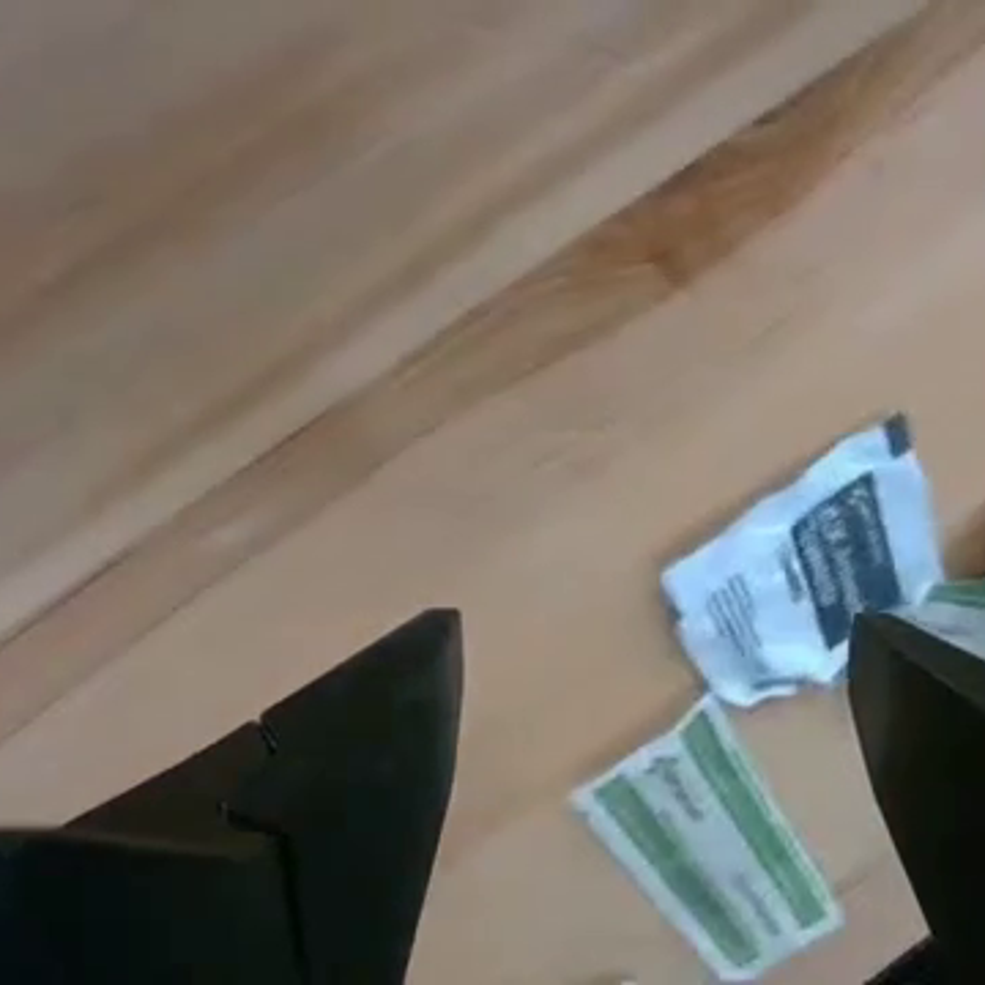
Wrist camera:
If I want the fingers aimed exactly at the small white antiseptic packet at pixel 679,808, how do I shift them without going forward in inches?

To aim the arm at the small white antiseptic packet at pixel 679,808, jog it 0.5in to the right and 2.7in down.

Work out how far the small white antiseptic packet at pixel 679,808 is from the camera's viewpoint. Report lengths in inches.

The image puts the small white antiseptic packet at pixel 679,808 at a depth of 7.3in.

